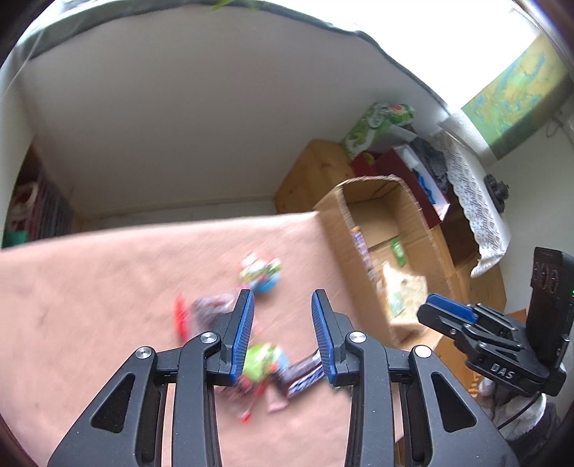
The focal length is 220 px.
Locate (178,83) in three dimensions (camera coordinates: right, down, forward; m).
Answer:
(-0.256, -0.379, 0.397)

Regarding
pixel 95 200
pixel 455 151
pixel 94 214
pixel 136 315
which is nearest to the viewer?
pixel 136 315

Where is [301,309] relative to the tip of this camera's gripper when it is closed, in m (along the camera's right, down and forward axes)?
(0.022, 0.049, 0.121)

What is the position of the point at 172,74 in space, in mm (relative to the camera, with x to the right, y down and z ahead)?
(-261, -387, 366)

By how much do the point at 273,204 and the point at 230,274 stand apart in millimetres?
942

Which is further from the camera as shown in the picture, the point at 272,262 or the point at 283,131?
the point at 283,131

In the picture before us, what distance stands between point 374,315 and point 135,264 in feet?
0.916

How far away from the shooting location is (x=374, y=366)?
0.061 metres

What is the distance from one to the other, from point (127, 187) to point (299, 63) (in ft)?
2.398

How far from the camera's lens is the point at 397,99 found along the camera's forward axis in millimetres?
624

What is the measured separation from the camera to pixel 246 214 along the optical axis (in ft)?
3.529

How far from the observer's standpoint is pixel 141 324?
0.178m

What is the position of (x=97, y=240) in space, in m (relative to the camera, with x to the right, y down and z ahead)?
(-0.212, 0.001, 0.186)

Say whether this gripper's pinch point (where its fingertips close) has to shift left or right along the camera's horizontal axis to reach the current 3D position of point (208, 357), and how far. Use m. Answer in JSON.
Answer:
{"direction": "left", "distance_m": 0.028}

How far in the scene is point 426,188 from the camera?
0.717 m

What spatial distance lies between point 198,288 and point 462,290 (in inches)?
49.82

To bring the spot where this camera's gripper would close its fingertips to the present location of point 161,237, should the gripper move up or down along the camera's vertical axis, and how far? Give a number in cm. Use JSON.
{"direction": "up", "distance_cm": 3.6}

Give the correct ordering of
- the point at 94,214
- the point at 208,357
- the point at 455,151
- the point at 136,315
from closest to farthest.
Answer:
the point at 208,357 → the point at 136,315 → the point at 94,214 → the point at 455,151

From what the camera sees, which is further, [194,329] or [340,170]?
[340,170]

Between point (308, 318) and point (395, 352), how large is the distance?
7.37 inches

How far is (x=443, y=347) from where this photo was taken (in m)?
0.672

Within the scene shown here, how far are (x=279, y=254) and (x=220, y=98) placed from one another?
486 millimetres

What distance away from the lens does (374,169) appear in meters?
0.727

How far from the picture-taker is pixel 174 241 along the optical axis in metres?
0.224

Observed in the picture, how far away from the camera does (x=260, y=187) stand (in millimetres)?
1017

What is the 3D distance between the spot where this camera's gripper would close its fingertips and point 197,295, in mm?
124
